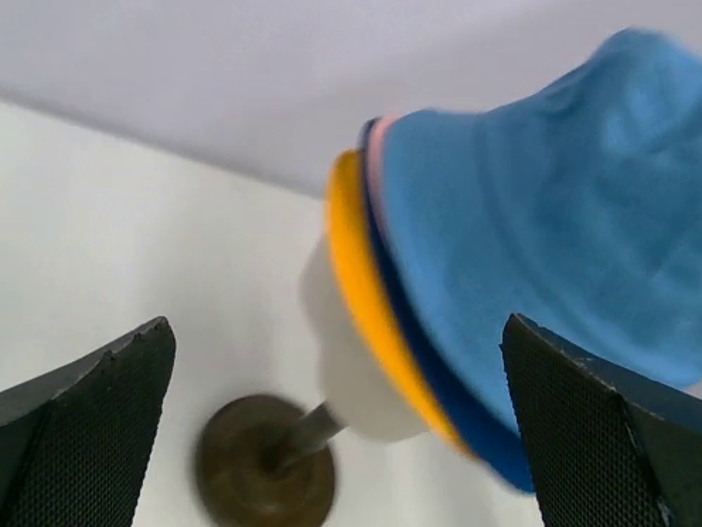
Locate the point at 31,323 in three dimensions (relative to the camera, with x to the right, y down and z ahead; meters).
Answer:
(-0.312, 0.059, 0.533)

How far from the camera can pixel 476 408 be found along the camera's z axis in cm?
26.1

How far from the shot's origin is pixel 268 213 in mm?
810

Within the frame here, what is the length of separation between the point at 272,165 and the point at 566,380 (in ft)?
2.541

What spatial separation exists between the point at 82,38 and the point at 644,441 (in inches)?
28.58

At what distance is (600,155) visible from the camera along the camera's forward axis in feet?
0.833

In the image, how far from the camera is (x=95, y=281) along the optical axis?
1.960 ft

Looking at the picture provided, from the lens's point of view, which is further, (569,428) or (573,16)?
(573,16)

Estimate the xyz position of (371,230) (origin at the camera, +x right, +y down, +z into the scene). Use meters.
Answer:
(0.010, -0.017, 0.275)

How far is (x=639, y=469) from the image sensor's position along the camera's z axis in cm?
8.2

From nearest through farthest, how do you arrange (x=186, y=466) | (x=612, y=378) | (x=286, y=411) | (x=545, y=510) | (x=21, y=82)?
1. (x=612, y=378)
2. (x=545, y=510)
3. (x=186, y=466)
4. (x=286, y=411)
5. (x=21, y=82)

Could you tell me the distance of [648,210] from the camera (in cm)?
24.9

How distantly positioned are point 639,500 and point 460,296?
0.187m

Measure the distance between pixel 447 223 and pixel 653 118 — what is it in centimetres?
10.4

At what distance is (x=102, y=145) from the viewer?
0.720 m

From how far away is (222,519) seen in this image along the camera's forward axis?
506 millimetres

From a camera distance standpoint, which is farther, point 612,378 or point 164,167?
point 164,167

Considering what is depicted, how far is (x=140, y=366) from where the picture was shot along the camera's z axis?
0.122m

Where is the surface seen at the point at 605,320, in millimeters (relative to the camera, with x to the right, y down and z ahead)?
(117, 26, 255)

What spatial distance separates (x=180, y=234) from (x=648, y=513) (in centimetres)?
67.6

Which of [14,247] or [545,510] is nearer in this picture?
[545,510]

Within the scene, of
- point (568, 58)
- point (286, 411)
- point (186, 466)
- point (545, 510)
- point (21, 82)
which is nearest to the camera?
point (545, 510)

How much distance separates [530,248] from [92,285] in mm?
491
